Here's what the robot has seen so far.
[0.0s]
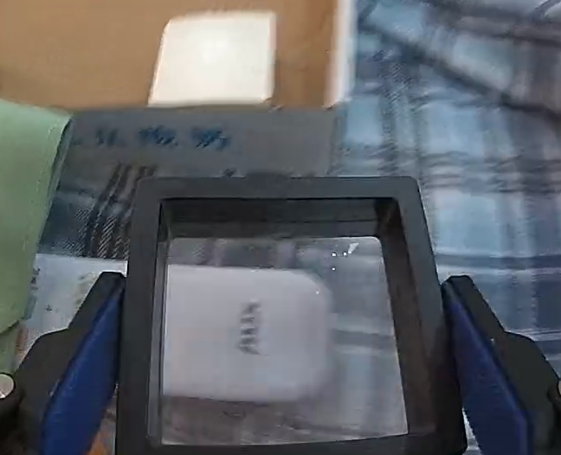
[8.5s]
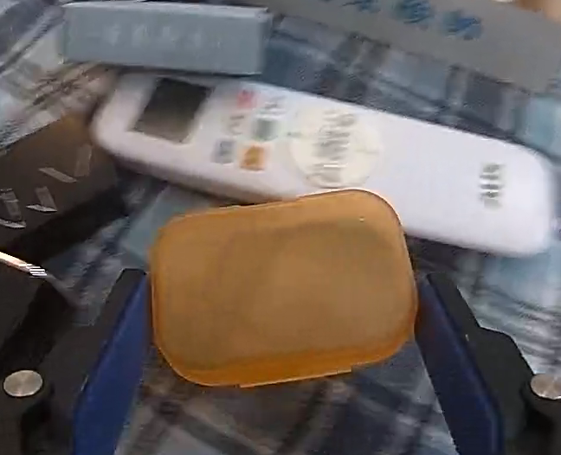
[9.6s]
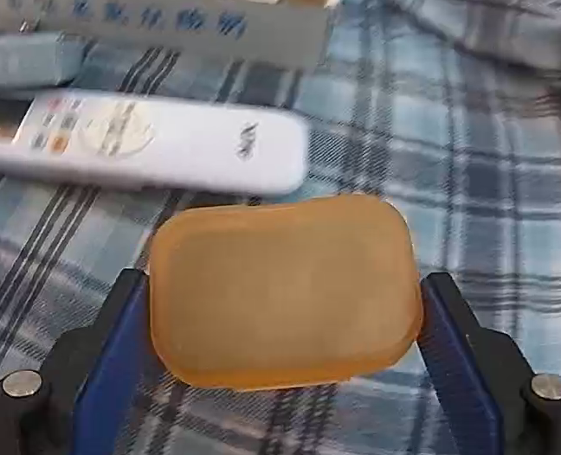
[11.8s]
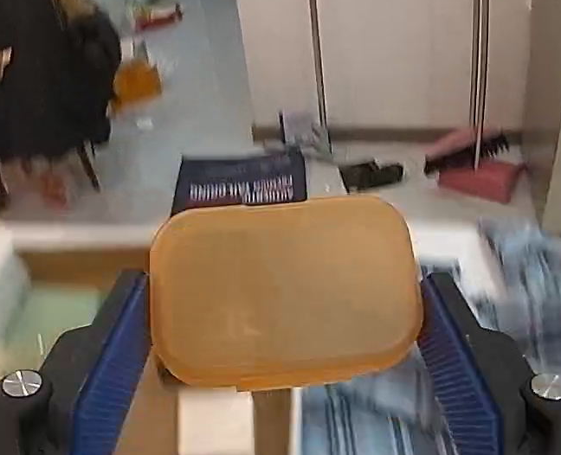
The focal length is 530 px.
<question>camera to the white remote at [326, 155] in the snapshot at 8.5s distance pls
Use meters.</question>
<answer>0.153 m</answer>
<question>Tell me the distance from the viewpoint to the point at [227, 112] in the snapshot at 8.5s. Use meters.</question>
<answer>0.160 m</answer>
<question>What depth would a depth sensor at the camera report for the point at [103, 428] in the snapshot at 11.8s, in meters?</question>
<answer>0.084 m</answer>
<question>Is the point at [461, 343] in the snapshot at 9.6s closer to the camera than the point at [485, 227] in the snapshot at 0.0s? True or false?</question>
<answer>true</answer>
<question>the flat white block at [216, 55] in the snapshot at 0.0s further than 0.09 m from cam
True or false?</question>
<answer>true</answer>
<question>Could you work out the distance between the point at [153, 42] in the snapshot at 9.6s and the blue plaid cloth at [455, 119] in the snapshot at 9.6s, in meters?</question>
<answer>0.147 m</answer>
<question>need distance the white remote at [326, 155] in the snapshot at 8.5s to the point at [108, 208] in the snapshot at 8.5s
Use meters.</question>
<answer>0.066 m</answer>
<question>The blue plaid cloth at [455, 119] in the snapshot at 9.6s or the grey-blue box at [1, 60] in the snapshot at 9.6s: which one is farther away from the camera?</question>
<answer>the blue plaid cloth</answer>
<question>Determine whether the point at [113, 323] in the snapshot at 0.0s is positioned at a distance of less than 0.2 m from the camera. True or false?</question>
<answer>true</answer>
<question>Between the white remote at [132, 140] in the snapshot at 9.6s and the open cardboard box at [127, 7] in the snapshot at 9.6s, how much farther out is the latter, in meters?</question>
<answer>0.029 m</answer>
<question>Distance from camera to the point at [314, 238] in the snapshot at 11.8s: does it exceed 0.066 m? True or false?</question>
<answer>true</answer>
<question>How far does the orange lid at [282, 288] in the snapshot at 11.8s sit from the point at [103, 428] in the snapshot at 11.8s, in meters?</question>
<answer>0.047 m</answer>
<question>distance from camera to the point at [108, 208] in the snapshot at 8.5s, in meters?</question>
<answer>0.152 m</answer>
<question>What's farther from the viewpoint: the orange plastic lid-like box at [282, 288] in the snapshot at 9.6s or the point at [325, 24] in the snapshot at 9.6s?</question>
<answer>the point at [325, 24] in the snapshot at 9.6s</answer>
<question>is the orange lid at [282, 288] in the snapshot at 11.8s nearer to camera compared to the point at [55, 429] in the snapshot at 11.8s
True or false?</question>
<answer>false</answer>
